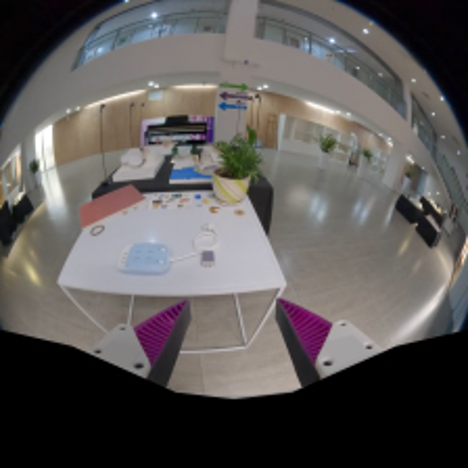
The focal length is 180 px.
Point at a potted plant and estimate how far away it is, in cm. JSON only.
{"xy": [241, 161], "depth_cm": 73.8}
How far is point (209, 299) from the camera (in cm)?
137.1
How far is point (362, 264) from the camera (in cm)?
182.1
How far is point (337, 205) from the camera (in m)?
3.005
